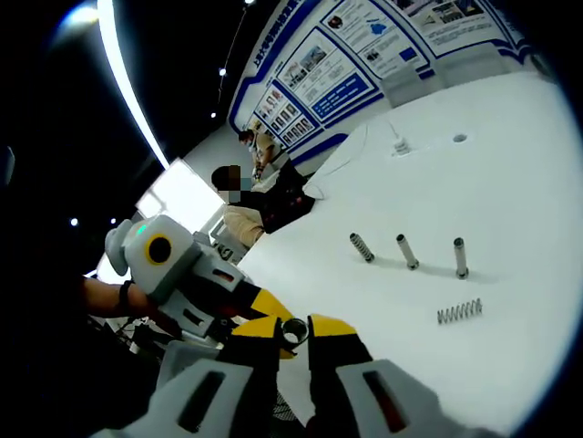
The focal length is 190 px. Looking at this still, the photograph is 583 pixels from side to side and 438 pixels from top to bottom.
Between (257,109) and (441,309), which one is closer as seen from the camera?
(441,309)

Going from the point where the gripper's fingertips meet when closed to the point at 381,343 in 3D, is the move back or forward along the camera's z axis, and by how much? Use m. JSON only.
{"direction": "forward", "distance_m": 0.048}

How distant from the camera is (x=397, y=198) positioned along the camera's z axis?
33.6 cm

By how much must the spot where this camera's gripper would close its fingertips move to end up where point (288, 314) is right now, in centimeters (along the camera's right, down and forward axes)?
(-0.9, 0.5, 0.8)

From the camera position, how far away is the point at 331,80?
187.2 centimetres

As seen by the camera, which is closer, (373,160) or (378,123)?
(373,160)

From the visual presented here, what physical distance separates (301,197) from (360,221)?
27.2cm

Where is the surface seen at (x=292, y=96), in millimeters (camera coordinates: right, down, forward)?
(-30, -1982, 2451)

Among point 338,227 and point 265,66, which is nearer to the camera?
point 338,227

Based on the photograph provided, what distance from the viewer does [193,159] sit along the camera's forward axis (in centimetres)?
401.1

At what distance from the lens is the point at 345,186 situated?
55.4 cm

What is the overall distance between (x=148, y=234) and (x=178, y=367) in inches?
9.03

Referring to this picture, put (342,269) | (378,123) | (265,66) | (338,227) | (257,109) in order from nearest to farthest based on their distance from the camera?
(342,269)
(338,227)
(378,123)
(265,66)
(257,109)

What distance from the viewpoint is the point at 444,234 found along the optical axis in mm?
205

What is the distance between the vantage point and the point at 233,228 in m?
1.079

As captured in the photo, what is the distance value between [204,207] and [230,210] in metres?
3.437

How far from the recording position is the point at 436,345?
12.3 cm

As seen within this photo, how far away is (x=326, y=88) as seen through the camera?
6.597 feet

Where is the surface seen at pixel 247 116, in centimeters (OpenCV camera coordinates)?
(-102.3, -235.7, 355.7)

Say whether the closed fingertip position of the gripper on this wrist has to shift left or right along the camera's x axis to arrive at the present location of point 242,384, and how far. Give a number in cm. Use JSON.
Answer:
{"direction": "left", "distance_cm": 2.0}

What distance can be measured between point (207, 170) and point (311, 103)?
297.3cm

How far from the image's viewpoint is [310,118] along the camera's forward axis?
266.4 centimetres

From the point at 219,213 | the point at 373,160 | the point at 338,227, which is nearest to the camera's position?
the point at 338,227

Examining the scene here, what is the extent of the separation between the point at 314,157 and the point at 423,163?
129.10 inches

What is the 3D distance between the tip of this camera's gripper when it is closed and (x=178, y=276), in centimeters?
11.8

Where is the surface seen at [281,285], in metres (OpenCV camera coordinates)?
(-0.029, 0.132, 0.415)

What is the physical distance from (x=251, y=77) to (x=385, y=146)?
315.6 centimetres
